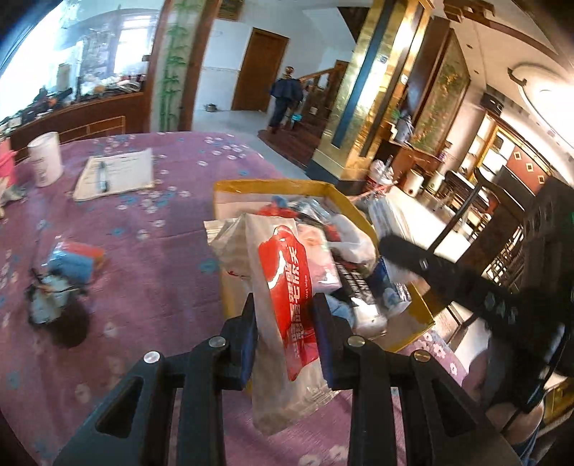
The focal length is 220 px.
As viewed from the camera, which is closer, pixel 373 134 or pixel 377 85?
pixel 377 85

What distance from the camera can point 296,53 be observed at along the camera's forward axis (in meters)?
3.754

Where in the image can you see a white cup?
(44,157)

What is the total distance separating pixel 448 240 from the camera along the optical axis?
242.3 cm

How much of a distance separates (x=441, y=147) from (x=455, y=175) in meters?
1.564

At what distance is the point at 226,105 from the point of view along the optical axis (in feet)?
13.043

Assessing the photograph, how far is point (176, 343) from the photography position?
0.180 meters

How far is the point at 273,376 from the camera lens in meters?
0.094

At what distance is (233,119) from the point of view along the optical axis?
357.1 cm

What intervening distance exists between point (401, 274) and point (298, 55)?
5.728 meters

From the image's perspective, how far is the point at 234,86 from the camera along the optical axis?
148.41 inches

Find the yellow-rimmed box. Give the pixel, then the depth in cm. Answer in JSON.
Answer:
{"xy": [273, 185], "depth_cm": 37.8}

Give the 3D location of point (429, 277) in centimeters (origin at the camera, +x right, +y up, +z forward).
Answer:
(8.4, -2.1, 10.8)

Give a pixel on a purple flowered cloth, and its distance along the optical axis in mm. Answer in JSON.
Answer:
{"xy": [150, 251], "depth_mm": 249}

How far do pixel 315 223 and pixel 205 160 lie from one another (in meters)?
0.324

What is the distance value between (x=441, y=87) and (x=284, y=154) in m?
2.794

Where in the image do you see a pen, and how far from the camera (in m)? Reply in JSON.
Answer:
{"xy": [103, 178], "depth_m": 0.318}

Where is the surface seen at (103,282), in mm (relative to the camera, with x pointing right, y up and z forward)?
(-217, -48, 191)

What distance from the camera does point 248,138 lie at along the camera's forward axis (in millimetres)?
2946

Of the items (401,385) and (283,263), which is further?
(283,263)

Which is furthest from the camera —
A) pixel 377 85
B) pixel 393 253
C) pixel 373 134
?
pixel 373 134
